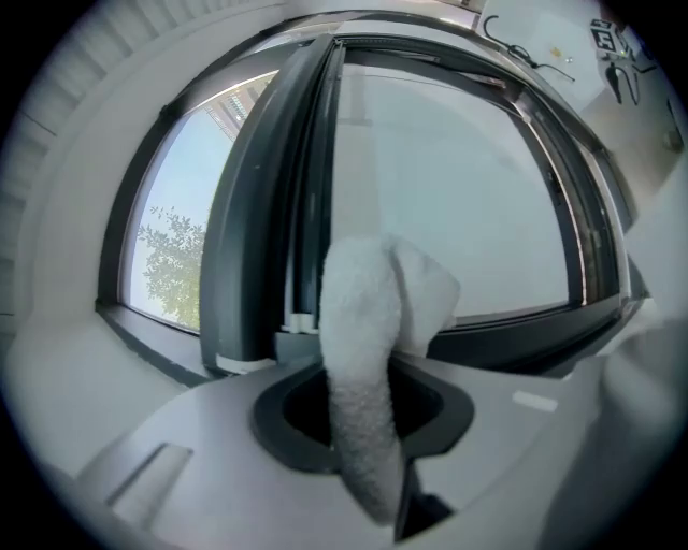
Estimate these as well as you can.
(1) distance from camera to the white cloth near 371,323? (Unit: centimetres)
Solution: 9.1 cm
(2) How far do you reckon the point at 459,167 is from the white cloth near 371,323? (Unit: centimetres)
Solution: 32.8 cm
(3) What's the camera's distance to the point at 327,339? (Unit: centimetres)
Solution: 9.1 cm
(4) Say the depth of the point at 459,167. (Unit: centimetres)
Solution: 23.4 cm
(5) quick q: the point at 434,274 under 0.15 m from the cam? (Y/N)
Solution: Y
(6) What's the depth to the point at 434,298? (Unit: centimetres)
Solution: 10.6 cm
